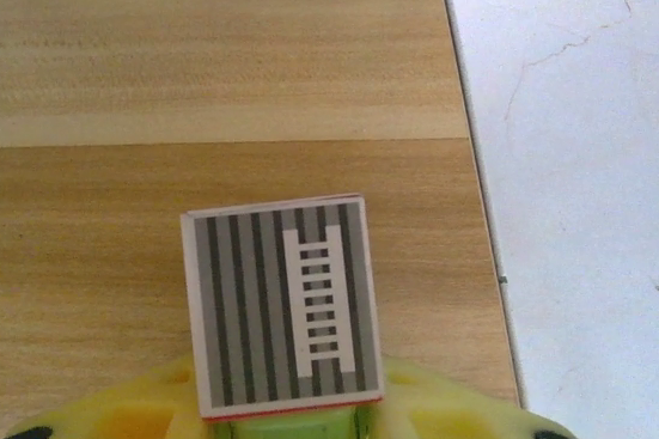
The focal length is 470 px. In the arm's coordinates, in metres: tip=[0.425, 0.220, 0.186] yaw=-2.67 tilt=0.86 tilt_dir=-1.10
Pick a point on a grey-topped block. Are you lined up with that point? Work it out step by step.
Grey-topped block: pixel (282, 304)
Where the gripper would land if it went straight down: (292, 378)
Error right in the picture: about -0.002 m
Error up in the picture: about 0.008 m
Picture right, in the arm's axes = (cos(yaw), sin(yaw)) = (cos(-2.67), sin(-2.67)) = (-0.891, -0.454)
Picture up, in the arm's axes = (-sin(yaw), cos(yaw)) = (0.454, -0.891)
Move = error right * picture right + error up * picture up = -0.002 * (-0.891, -0.454) + 0.008 * (0.454, -0.891) = (0.005, -0.006) m
Target = tip + move = (0.425, 0.220) + (0.005, -0.006) = (0.430, 0.214) m
Length of the move = sqrt(0.005^2 + (-0.006)^2) = 0.008 m
Lined up (within 0.02 m)? 0.008 < 0.02, so yes
